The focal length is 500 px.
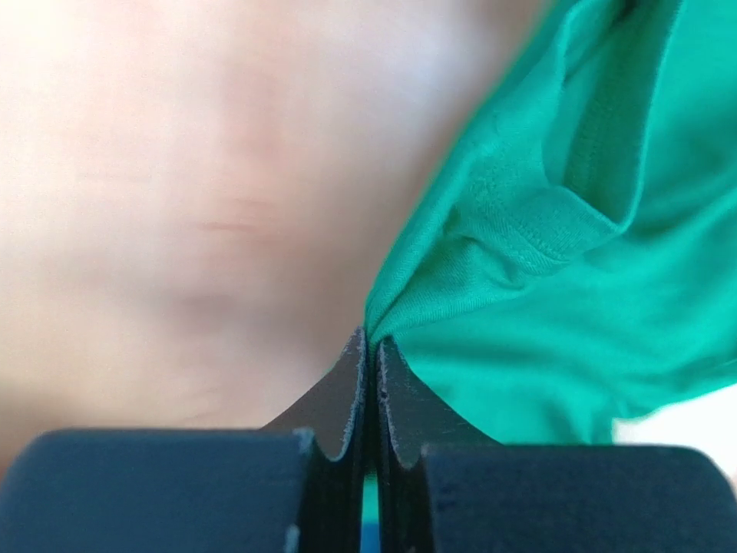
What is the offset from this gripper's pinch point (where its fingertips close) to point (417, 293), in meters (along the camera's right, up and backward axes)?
(0.022, 0.012, -0.094)

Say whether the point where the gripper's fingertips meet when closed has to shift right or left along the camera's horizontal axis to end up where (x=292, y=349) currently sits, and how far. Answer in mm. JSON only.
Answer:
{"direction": "left", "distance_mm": 45}

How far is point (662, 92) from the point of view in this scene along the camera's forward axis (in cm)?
24.5

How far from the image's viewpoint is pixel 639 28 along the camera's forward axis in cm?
23.3

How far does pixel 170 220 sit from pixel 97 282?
5.5cm

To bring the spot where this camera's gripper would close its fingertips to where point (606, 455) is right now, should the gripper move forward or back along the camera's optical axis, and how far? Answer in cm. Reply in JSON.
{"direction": "back", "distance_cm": 11.6}

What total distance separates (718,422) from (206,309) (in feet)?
1.023

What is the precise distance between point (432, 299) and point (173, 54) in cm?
18.0

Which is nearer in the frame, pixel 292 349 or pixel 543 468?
pixel 543 468

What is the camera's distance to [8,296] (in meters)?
0.277

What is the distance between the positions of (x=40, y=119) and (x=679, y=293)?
0.349 metres

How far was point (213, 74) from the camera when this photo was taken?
10.10 inches

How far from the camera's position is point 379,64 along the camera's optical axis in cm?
25.6

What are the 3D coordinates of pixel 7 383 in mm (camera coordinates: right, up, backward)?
(-207, -62, -286)

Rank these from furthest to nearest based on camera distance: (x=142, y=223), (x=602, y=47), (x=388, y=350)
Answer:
1. (x=142, y=223)
2. (x=602, y=47)
3. (x=388, y=350)

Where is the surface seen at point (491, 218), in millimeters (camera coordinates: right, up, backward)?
(60, 28, -241)

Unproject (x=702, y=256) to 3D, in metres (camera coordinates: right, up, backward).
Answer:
(0.177, 0.011, -0.259)

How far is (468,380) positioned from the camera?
0.264 meters

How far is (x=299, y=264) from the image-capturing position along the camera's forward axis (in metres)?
0.275

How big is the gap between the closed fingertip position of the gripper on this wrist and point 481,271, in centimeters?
11.1

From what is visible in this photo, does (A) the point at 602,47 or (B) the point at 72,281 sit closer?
(A) the point at 602,47

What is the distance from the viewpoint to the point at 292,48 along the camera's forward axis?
10.02 inches

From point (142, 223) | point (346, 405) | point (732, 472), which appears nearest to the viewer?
point (346, 405)

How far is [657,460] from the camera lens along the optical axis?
0.032 meters

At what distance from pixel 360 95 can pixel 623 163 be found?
136 mm

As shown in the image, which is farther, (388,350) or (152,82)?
(152,82)

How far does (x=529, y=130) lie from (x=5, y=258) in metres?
0.284
